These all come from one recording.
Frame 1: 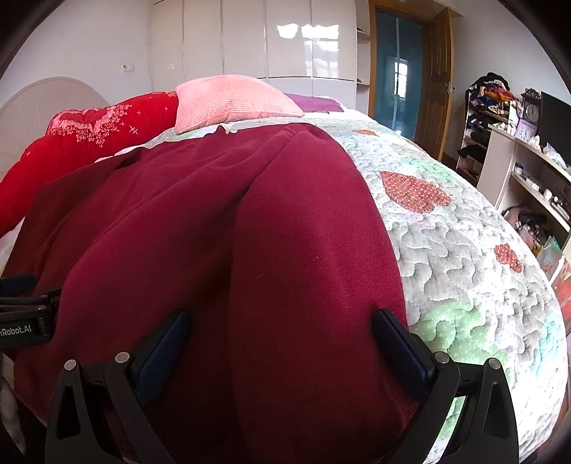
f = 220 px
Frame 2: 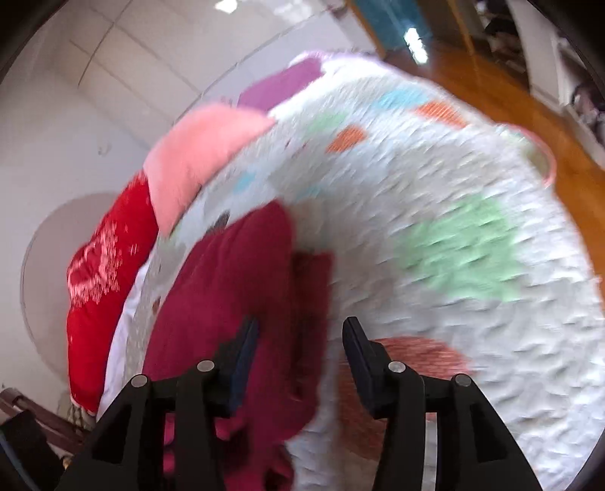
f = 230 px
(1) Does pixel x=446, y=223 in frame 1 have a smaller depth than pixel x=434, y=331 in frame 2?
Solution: no
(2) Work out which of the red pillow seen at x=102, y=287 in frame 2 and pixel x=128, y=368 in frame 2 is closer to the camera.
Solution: pixel x=128, y=368 in frame 2
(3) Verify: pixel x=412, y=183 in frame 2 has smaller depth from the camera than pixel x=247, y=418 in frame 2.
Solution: no
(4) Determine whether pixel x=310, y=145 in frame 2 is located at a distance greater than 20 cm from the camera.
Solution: yes
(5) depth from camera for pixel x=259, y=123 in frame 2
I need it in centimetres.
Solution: 48.0 cm
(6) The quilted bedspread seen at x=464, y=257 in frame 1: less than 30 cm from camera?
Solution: yes
